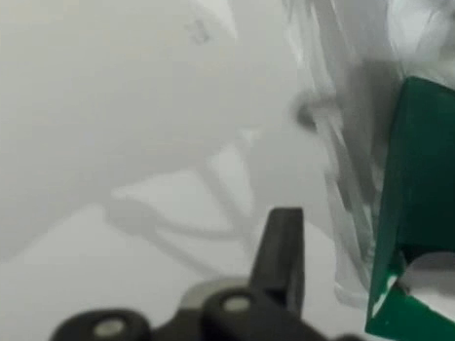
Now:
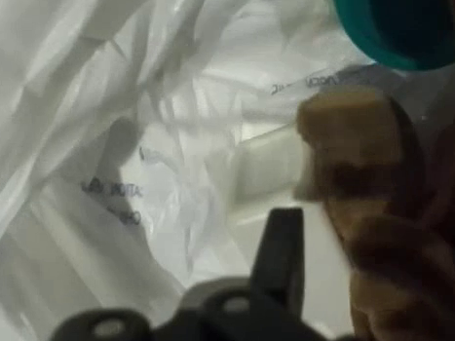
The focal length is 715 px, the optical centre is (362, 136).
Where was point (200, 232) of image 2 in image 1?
[444, 17]
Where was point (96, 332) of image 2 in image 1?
on the gripper
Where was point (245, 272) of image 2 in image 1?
out of view
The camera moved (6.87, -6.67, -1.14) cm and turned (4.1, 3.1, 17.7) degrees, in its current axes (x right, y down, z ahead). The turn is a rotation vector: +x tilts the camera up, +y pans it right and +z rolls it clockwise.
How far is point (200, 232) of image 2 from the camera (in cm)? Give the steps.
In image 1: (444, 17)
Lens distortion: small
With the camera's turn undone = (444, 17) rotated by (-4.1, -3.1, -17.7) degrees = (373, 56)
Shift in y = 56 - 232 = -176 px
Pixels from centre = 56 - 136 = -80 px
Depth = (focal length * move down - pixels from centre * move ahead) / shift = (715 * (-6.67) - (-80) * (-1.14)) / (-176) = (-4769.05 - 91.2) / (-176) = -4860.25 / (-176) = 27.6 cm
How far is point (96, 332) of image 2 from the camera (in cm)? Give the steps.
In image 1: it moves with the camera, so can't triangulate
Depth by eye ≈ 10.5 cm
